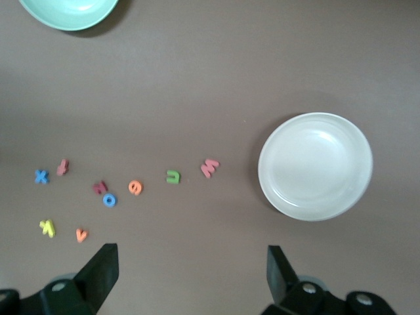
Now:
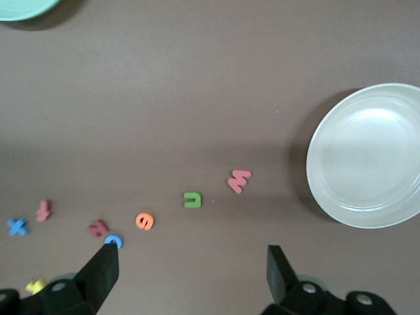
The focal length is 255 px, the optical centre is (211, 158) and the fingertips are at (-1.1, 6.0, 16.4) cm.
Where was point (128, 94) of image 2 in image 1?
[138, 92]
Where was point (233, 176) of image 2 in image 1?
[205, 163]
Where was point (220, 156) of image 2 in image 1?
[198, 147]
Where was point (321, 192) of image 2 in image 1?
[269, 187]
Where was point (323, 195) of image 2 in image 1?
[271, 190]
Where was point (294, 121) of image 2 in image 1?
[256, 129]
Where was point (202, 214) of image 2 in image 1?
[179, 189]
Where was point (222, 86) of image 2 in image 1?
[206, 96]
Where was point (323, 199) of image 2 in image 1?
[269, 192]
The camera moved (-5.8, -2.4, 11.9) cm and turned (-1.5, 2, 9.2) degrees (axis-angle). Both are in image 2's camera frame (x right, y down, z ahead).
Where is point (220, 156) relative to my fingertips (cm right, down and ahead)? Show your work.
Same point in image 1: (198, 147)
Lens distortion: small
With the camera's turn undone = (198, 147) rotated by (1.5, -2, -9.2) degrees = (187, 143)
Parallax in x = 187 − 220 = -33 px
Pixels from centre = 187 − 211 = -24 px
Depth = (focal length × move right − pixels from centre × move ahead) / parallax = (255 × (-5.8) − (-24) × 11.9) / (-33) = (-1479 − (-285.6)) / (-33) = -1193.4 / (-33) = 36.2 cm
Right of the camera = (x − centre x) × depth / focal length = (220 − 211) × 36.2 / 255 = 1.3 cm
Down from the camera = (y − centre y) × depth / focal length = (156 − 158) × 36.2 / 255 = -0.3 cm
Offset = (right, down, depth) − fingertips = (1.3, -0.3, 36.2) − (-1.1, 6.0, 16.4) = (2.4, -6.3, 19.8) cm
Is that point where the fingertips would close? no
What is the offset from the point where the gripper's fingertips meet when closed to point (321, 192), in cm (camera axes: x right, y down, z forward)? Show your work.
Same point in image 1: (269, 187)
Lens distortion: small
With the camera's turn undone = (269, 187) rotated by (1.5, -2, -9.2) degrees = (263, 171)
Parallax in x = 263 − 321 = -58 px
Pixels from centre = 263 − 211 = 52 px
Depth = (focal length × move right − pixels from centre × move ahead) / parallax = (255 × (-5.8) − 52 × 11.9) / (-58) = (-1479 − 618.8) / (-58) = -2097.8 / (-58) = 36.2 cm
Right of the camera ≈ 15.8 cm
Down from the camera ≈ 4.9 cm
Offset = (right, down, depth) − fingertips = (15.8, 4.9, 36.2) − (-1.1, 6.0, 16.4) = (16.9, -1.1, 19.8) cm
Is that point where the fingertips would close? no
